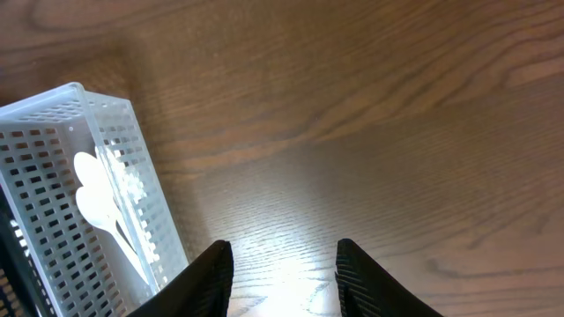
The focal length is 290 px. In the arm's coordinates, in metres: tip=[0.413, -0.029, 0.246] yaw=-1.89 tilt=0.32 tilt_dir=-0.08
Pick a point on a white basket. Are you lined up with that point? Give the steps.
White basket: at (69, 121)
Spot straight below the gripper: (296, 161)
Offset right in the image ≈ -0.286 m
Offset up in the image ≈ 0.048 m
Image right, in the arm's axes = (cos(yaw), sin(yaw)) = (cos(-1.89), sin(-1.89)) = (-0.314, -0.949)
Image up, in the arm's axes = (-sin(yaw), cos(yaw)) = (0.949, -0.314)
Move = offset right × image right + offset up × image up = -0.286 × (-0.314, -0.949) + 0.048 × (0.949, -0.314) = (0.135, 0.256) m
Target = tip + move = (0.413, -0.029) + (0.135, 0.256) = (0.548, 0.227) m
Distance to move = √(0.135² + 0.256²) = 0.289 m
Lined up (within 0.02 m)? 0.289 ≥ 0.02, so no
